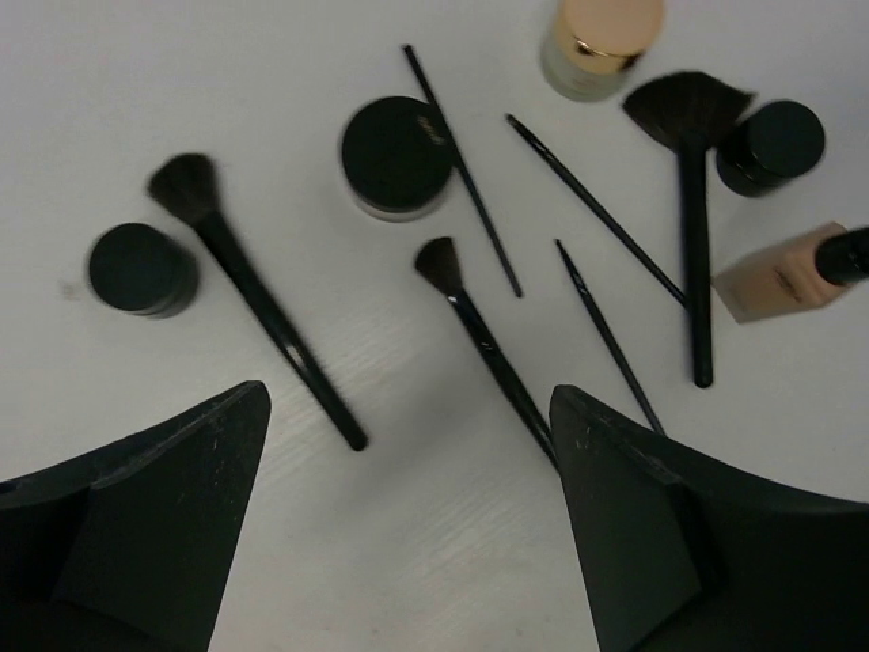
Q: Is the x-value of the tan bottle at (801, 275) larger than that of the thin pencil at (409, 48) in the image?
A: yes
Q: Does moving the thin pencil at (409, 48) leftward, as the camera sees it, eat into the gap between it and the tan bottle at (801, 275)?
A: no
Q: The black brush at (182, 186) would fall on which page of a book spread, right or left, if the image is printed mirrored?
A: right
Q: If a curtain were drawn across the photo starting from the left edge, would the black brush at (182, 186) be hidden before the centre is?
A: yes
